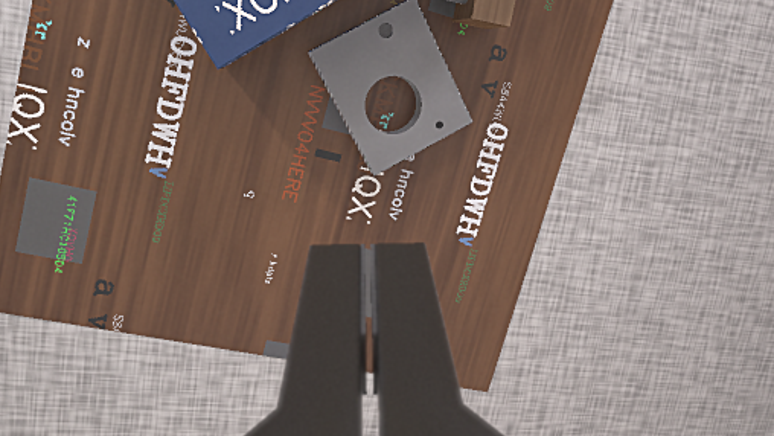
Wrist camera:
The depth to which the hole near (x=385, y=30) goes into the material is 5 mm.
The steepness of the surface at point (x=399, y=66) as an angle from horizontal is 0 deg.
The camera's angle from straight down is 19 deg.
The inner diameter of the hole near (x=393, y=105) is 34 mm.
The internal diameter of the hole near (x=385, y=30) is 9 mm.
